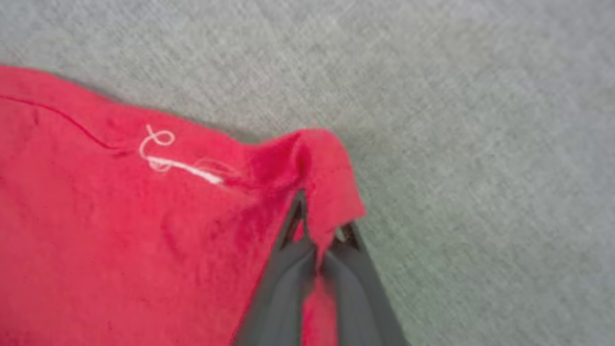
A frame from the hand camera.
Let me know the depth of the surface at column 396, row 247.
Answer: The depth is 12.1 cm.
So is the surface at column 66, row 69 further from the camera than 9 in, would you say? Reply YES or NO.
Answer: NO.
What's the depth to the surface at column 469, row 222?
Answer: Roughly 12.0 cm from the viewpoint.
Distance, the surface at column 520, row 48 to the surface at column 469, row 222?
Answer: roughly 6.3 cm
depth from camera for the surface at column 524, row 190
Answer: Roughly 12.0 cm.
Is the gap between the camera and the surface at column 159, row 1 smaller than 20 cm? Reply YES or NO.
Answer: YES.
